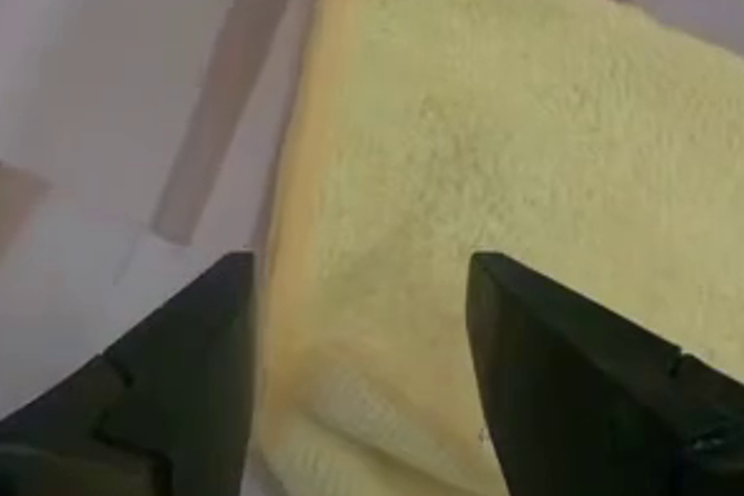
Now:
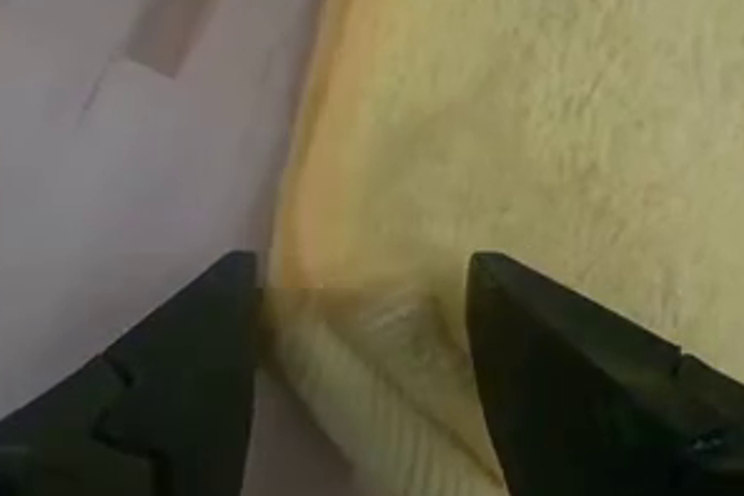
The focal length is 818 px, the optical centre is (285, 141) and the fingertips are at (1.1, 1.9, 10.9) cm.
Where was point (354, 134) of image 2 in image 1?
[303, 274]
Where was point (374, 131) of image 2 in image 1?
[318, 272]
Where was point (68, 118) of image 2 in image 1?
[108, 279]
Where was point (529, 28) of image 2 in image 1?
[431, 190]
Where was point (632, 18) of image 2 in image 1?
[505, 180]
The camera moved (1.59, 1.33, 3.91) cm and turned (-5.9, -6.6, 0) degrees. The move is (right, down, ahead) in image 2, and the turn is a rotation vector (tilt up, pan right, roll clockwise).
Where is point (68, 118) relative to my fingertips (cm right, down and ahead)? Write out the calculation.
Match in image 1: (108, 279)
Lens distortion: small
Without the rotation = (108, 279) rotated by (5.9, 6.6, 0) degrees = (206, 192)
Shift in x = 206 - 68 = 138 px
Pixels from centre = 206 - 285 = -79 px
Depth = (focal length * move right - pixels from centre * move ahead) / shift = (818 * 1.59 - (-79) * 3.91) / 138 = (1300.62 - (-308.89)) / 138 = 1609.51 / 138 = 11.7 cm
Right of the camera = (x - centre x) * depth / focal length = (68 - 285) * 11.7 / 818 = -3.1 cm
Down from the camera = (y - centre y) * depth / focal length = (118 - 141) * 11.7 / 818 = -0.3 cm
Offset = (right, down, depth) - fingertips = (-3.1, -0.3, 11.7) - (1.1, 1.9, 10.9) = (-4.2, -2.2, 0.8) cm
Would closing now pinch that exact spot? maybe
